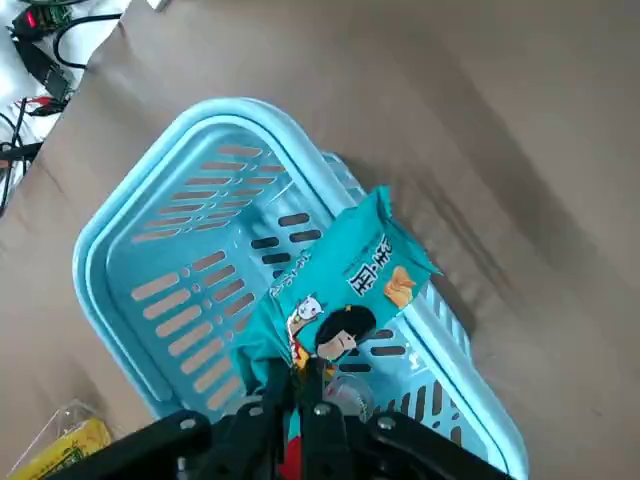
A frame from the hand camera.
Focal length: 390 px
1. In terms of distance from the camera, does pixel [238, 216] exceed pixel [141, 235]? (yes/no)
Yes
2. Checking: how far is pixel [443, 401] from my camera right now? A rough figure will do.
Measured from the camera, pixel [443, 401] is 35 cm away.
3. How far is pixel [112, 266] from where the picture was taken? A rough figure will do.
The camera sees pixel [112, 266] at a depth of 32 cm.
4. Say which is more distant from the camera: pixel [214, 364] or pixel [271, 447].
Comparing pixel [214, 364] with pixel [271, 447], the object at greater depth is pixel [214, 364].
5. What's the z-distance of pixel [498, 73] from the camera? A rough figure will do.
By my estimate, pixel [498, 73] is 33 cm from the camera.
